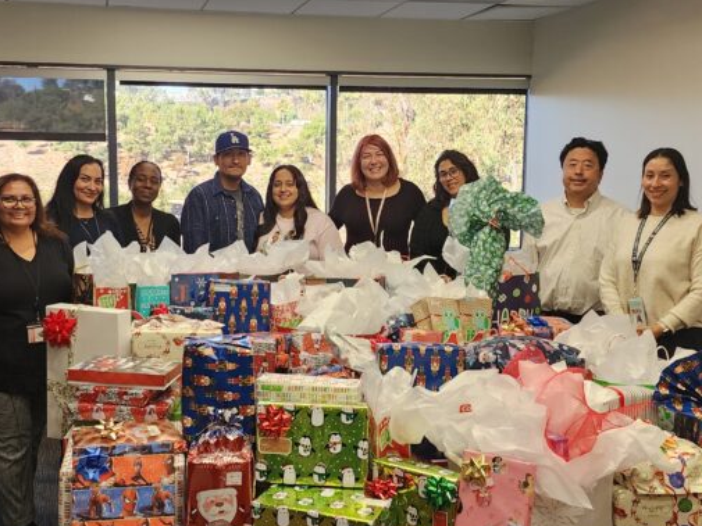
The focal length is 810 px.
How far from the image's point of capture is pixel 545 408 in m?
1.64

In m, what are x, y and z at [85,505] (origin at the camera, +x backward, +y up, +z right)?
(-1.55, -0.47, -0.52)

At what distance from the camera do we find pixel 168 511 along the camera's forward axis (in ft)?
5.16

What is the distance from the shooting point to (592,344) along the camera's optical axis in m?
2.24

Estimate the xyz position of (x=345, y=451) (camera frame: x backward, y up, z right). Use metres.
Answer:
(-1.67, -0.39, -0.01)

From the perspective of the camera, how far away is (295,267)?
2987 millimetres

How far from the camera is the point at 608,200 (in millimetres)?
3580

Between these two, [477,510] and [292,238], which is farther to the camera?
[292,238]

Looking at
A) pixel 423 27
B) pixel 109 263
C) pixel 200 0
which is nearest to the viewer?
pixel 109 263

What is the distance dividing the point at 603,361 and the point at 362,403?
717 mm

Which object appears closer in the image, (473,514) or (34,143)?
(473,514)

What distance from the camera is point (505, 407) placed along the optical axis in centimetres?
163

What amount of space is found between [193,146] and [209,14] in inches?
38.6

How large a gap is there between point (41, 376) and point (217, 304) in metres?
0.81

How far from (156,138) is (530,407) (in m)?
4.85

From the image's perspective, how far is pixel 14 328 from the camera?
2.73 metres

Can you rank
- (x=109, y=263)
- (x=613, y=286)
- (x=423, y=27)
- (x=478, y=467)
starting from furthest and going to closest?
1. (x=423, y=27)
2. (x=613, y=286)
3. (x=109, y=263)
4. (x=478, y=467)

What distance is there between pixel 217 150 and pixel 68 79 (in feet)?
7.07

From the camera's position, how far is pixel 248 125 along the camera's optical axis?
6179 millimetres

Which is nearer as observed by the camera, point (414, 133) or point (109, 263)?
point (109, 263)

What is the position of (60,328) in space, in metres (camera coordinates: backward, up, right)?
(-2.27, -0.19, -0.83)

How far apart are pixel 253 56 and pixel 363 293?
3890mm

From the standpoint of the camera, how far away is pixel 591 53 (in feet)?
18.8
